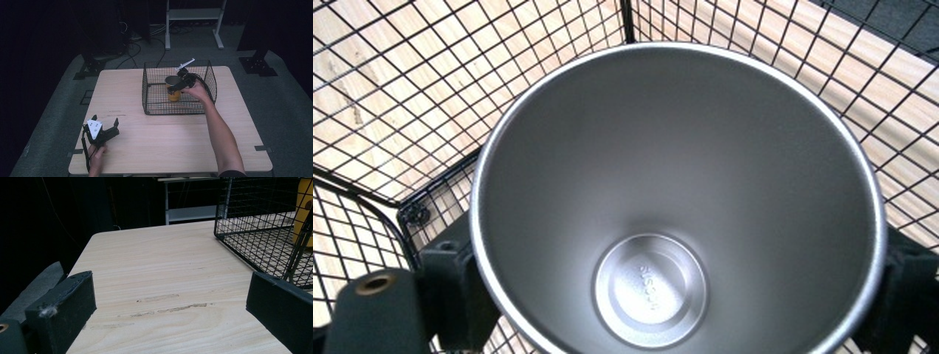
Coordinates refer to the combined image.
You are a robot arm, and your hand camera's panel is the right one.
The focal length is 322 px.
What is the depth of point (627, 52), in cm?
8.1
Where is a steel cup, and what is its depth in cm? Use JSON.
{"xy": [668, 199], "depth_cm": 12.0}
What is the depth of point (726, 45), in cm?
24.7
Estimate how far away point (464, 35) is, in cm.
29.3
